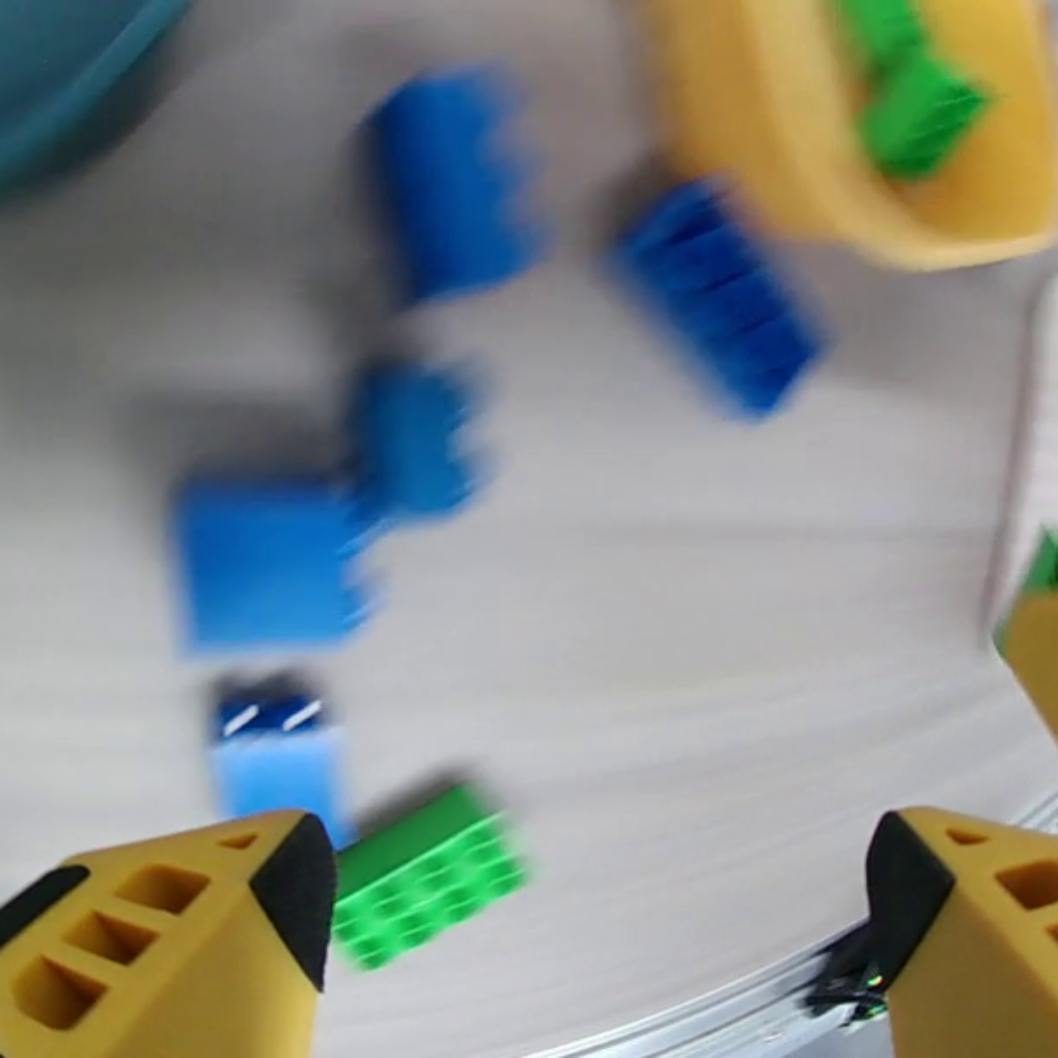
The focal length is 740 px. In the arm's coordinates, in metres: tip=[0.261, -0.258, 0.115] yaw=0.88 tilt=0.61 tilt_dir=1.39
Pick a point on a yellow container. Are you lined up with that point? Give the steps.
Yellow container: pixel (761, 82)
Where the gripper would land, going straight down: (362, 636)
Gap right in the image ~ 0.071 m
Gap up in the image ~ 0.134 m
Image right, in the arm's axes = (cos(yaw), sin(yaw)) = (cos(0.88), sin(0.88)) = (0.637, 0.771)
Image up, in the arm's axes = (-sin(yaw), cos(yaw)) = (-0.771, 0.637)
Move = gap right * image right + gap up * image up = 0.071 * (0.637, 0.771) + 0.134 * (-0.771, 0.637) = (-0.058, 0.140) m
New position = tip + move = (0.261, -0.258) + (-0.058, 0.140) = (0.203, -0.118) m
Length of the move = sqrt((-0.058)**2 + 0.140**2) = 0.152 m
Lined up (within 0.02 m)? 0.152 >= 0.02, so no
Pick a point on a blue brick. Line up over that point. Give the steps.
Blue brick: pixel (451, 171)
Where the gripper would land, going straight down: (362, 636)
Gap right in the image ~ 0.012 m
Gap up in the image ~ 0.108 m
Image right, in the arm's axes = (cos(yaw), sin(yaw)) = (cos(0.88), sin(0.88)) = (0.637, 0.771)
Image up, in the arm's axes = (-sin(yaw), cos(yaw)) = (-0.771, 0.637)
Move = gap right * image right + gap up * image up = 0.012 * (0.637, 0.771) + 0.108 * (-0.771, 0.637) = (-0.076, 0.078) m
New position = tip + move = (0.261, -0.258) + (-0.076, 0.078) = (0.185, -0.180) m
Length of the move = sqrt((-0.076)**2 + 0.078**2) = 0.109 m
Already lined up (within 0.02 m)? 0.109 >= 0.02, so no
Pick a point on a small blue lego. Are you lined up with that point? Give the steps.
Small blue lego: pixel (688, 251)
Where the gripper would land, going straight down: (362, 636)
Gap right in the image ~ 0.081 m
Gap up in the image ~ 0.098 m
Image right, in the arm's axes = (cos(yaw), sin(yaw)) = (cos(0.88), sin(0.88)) = (0.637, 0.771)
Image up, in the arm's axes = (-sin(yaw), cos(yaw)) = (-0.771, 0.637)
Move = gap right * image right + gap up * image up = 0.081 * (0.637, 0.771) + 0.098 * (-0.771, 0.637) = (-0.024, 0.125) m
New position = tip + move = (0.261, -0.258) + (-0.024, 0.125) = (0.237, -0.133) m
Length of the move = sqrt((-0.024)**2 + 0.125**2) = 0.127 m
Lined up (within 0.02 m)? 0.127 >= 0.02, so no
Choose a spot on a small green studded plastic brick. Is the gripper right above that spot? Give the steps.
Small green studded plastic brick: pixel (421, 876)
Where the gripper would land, going straight down: (362, 636)
Gap right in the image ~ 0.003 m
Gap up in the image ~ -0.066 m
Image right, in the arm's axes = (cos(yaw), sin(yaw)) = (cos(0.88), sin(0.88)) = (0.637, 0.771)
Image up, in the arm's axes = (-sin(yaw), cos(yaw)) = (-0.771, 0.637)
Move = gap right * image right + gap up * image up = 0.003 * (0.637, 0.771) + (-0.066) * (-0.771, 0.637) = (0.053, -0.040) m
New position = tip + move = (0.261, -0.258) + (0.053, -0.040) = (0.314, -0.298) m
Length of the move = sqrt(0.053**2 + (-0.040)**2) = 0.066 m
Lined up (within 0.02 m)? 0.066 >= 0.02, so no
